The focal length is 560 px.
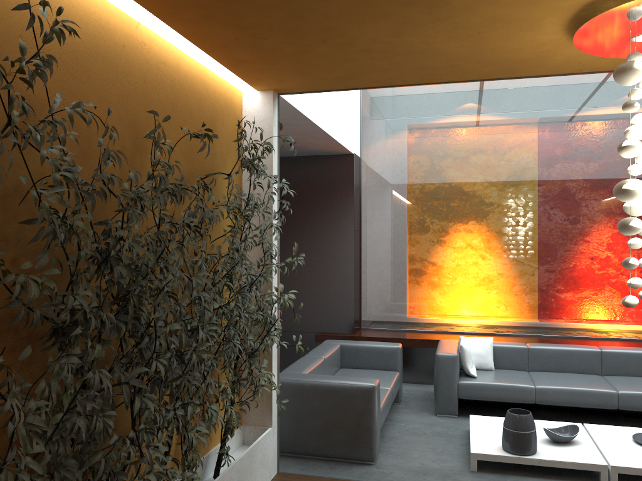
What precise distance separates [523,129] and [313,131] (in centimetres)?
308

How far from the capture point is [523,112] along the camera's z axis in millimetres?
7291

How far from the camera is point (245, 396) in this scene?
432 cm

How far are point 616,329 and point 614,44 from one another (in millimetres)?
4956

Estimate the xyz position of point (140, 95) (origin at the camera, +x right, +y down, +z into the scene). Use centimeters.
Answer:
(-97, -78, 297)

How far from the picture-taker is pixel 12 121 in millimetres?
1855

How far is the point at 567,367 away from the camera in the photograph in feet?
20.1

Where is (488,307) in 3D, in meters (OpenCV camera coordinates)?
(2.23, 0.90, 7.39)

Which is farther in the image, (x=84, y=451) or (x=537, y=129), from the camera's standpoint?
(x=537, y=129)

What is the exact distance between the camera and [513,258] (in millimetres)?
7311

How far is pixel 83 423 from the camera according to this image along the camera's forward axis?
1.87 meters

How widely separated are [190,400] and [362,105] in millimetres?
5818

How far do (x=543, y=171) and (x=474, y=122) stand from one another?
3.63 feet

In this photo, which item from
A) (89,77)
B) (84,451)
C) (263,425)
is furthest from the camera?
(263,425)

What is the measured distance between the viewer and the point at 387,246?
7.73 meters

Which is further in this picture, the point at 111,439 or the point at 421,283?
the point at 421,283

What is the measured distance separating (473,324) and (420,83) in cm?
424

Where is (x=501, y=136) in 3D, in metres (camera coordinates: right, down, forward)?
(2.39, -1.37, 7.35)

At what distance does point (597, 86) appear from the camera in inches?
278

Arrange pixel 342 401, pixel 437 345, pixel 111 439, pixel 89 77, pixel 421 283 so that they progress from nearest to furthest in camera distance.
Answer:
pixel 111 439, pixel 89 77, pixel 342 401, pixel 437 345, pixel 421 283

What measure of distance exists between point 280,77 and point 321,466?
10.1ft

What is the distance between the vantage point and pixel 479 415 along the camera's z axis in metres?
5.86

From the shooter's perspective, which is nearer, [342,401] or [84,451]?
[84,451]
